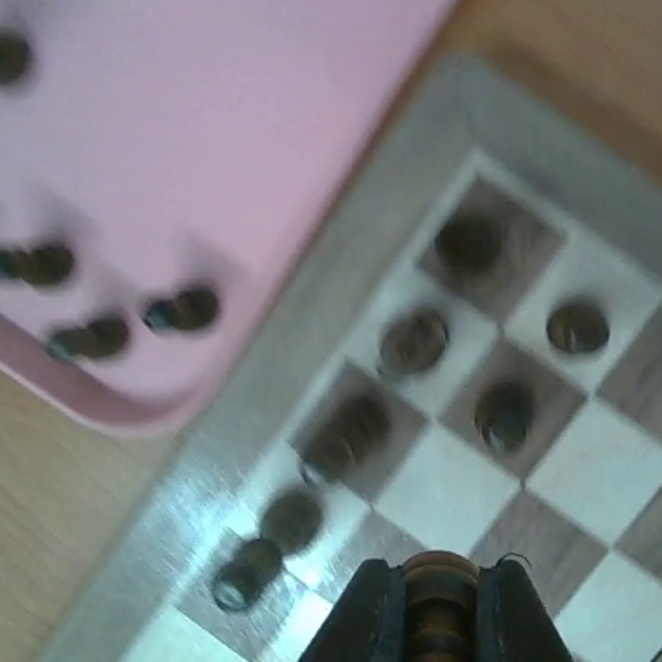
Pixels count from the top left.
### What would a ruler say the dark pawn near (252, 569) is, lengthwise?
18 mm

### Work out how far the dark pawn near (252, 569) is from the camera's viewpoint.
149 mm

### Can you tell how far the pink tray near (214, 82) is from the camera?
204 mm

